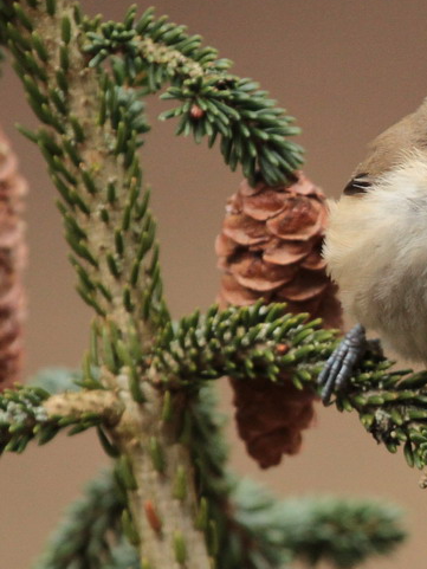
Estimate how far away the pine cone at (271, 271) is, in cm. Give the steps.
Endpoints: (242, 183), (277, 466)
Actual span ≈ 4.5 cm
Apparent span = √((277 − 242)² + (466 − 183)²) = 285 px
Focal length ≈ 18600 px
Distance = focal length × actual span / apparent span = 18600 × 4.5 / 285 = 293.7 cm
